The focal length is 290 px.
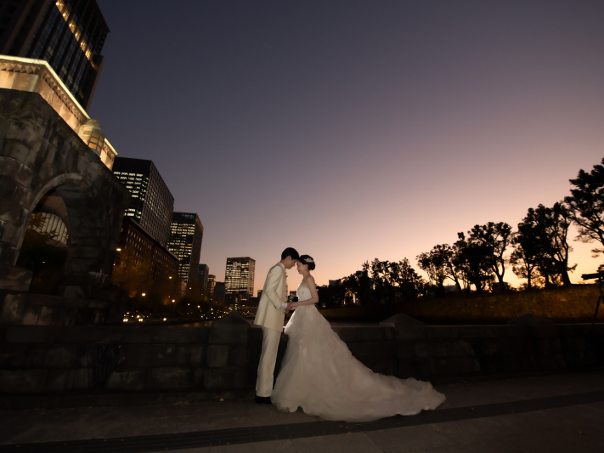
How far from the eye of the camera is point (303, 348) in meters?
4.58

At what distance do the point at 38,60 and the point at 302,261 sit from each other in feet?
265

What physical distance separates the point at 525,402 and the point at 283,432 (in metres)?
3.97

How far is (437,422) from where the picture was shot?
377 cm

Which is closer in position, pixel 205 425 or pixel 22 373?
pixel 205 425

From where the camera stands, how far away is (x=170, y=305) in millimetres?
68937

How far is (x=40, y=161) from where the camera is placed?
586 centimetres

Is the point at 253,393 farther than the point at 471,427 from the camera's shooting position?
Yes

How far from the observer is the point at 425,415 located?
13.4 ft

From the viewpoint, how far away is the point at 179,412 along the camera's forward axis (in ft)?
13.9

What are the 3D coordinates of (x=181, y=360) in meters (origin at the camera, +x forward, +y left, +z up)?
(5.00, 2.07, -2.30)

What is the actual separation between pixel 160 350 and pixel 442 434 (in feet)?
14.3

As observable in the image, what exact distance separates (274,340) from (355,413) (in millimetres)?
1548

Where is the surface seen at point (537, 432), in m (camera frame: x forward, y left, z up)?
(3.41, -2.79, -2.43)

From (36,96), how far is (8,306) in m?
3.97

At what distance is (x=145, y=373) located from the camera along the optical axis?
15.9 ft

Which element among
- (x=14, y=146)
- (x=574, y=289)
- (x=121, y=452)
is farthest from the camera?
(x=574, y=289)

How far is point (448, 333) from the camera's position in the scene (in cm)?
623

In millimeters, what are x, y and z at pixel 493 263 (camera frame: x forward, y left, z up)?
(40036, -26519, -5188)

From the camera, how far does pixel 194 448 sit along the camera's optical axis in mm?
3089

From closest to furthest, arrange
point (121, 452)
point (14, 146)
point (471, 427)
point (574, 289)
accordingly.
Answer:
point (121, 452) → point (471, 427) → point (14, 146) → point (574, 289)

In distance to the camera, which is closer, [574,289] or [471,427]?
[471,427]

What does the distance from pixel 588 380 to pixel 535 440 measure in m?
4.47
